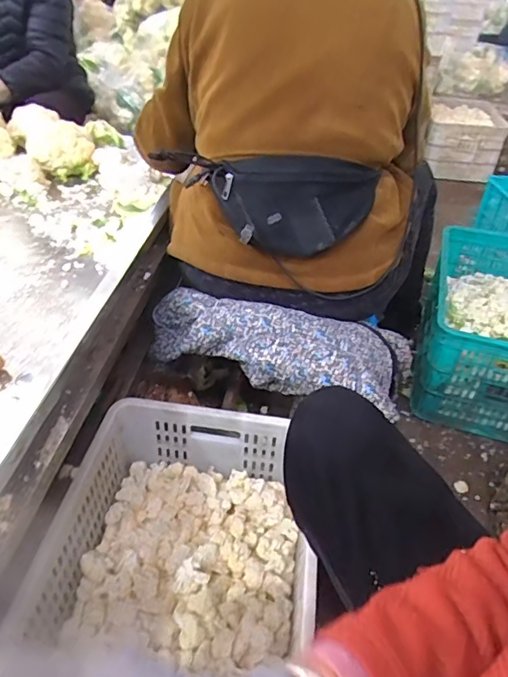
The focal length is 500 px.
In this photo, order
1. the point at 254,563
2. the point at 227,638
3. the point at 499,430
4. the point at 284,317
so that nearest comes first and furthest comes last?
the point at 227,638 < the point at 254,563 < the point at 284,317 < the point at 499,430

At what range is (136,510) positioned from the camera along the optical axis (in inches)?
33.19

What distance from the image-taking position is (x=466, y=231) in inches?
57.08

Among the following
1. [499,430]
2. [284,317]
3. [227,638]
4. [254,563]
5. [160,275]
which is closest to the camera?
[227,638]

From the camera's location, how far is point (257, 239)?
79.0 centimetres

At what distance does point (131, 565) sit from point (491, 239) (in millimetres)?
1286

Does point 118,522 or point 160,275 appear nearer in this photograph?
point 118,522

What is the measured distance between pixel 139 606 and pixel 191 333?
0.422 metres

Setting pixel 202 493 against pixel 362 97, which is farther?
pixel 202 493

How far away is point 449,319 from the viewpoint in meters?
1.216

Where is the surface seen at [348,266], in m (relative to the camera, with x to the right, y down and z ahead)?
(0.151, -0.116, 0.811)

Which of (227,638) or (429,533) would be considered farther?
(227,638)

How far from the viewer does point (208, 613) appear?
0.692m

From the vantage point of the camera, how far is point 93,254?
101.8 cm

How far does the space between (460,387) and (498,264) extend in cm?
49.1

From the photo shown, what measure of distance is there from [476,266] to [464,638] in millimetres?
1440

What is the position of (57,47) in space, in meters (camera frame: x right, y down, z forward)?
(-0.708, -1.045, 1.816)

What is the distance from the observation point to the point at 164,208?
1014 mm

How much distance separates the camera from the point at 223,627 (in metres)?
0.689

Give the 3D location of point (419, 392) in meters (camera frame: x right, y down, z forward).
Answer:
(0.393, 0.129, 1.193)

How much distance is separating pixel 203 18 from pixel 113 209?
1.583 feet

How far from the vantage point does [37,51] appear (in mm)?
1818

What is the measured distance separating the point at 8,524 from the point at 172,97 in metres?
0.774
